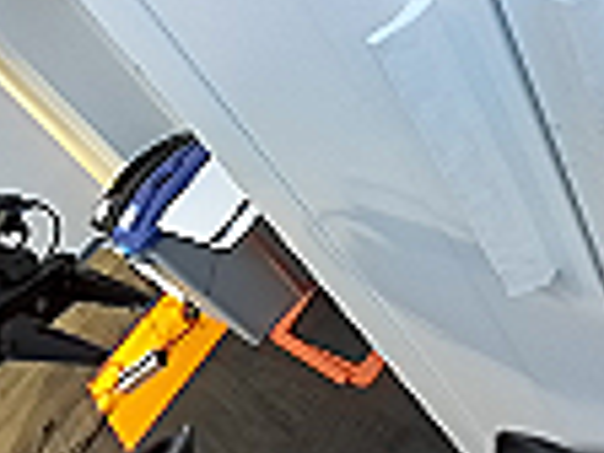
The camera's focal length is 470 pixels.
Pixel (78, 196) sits 1.99m from the camera.
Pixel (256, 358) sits 1.67m from the camera.
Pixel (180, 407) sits 1.71m from the camera.
